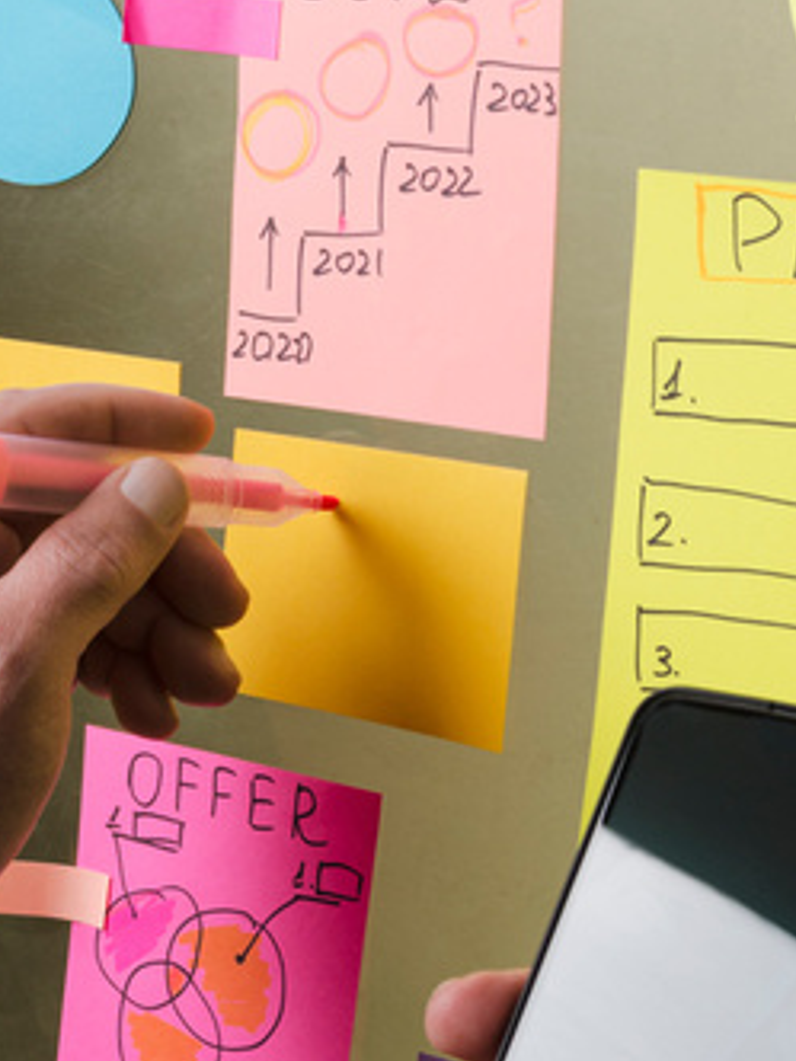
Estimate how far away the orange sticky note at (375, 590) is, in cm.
57.9
